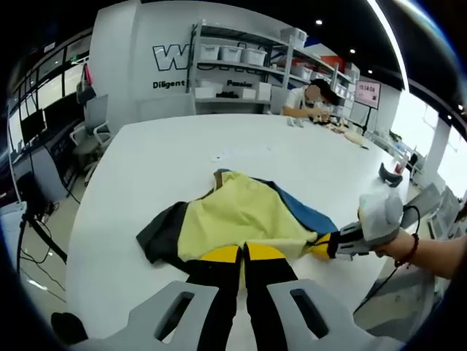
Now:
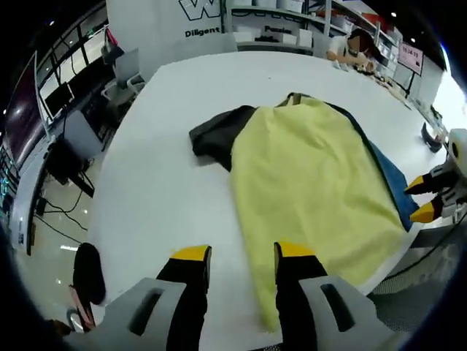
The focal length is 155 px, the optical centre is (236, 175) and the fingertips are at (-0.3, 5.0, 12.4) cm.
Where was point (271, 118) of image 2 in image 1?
[201, 213]
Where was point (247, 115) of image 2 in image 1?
[182, 214]
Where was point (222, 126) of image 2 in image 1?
[164, 228]
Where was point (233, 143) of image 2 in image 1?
[177, 247]
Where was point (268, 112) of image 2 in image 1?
[198, 208]
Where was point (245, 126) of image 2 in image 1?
[182, 226]
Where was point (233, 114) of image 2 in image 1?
[170, 214]
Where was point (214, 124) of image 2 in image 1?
[159, 228]
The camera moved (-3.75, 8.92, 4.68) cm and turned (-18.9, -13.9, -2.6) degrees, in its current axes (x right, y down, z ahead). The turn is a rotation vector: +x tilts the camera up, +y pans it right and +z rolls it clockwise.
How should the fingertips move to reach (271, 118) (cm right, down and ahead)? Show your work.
Same point in image 1: (201, 213)
Lens distortion: too large to triangulate
Estimated depth ≈ 26.3 cm
Right of the camera ≈ 6.2 cm
Down from the camera ≈ -10.2 cm
From the fingertips = (right, down, depth) − fingertips = (6.2, -10.2, 26.3) − (-0.3, 5.0, 12.4) = (6.5, -15.2, 13.9) cm
Would the fingertips close on that exact spot? no
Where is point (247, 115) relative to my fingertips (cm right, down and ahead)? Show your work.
Same point in image 1: (182, 214)
Lens distortion: too large to triangulate
Estimated depth ≈ 27.5 cm
Right of the camera ≈ 2.0 cm
Down from the camera ≈ -11.1 cm
From the fingertips = (right, down, depth) − fingertips = (2.0, -11.1, 27.5) − (-0.3, 5.0, 12.4) = (2.3, -16.1, 15.1) cm
Would the fingertips close on that exact spot? no
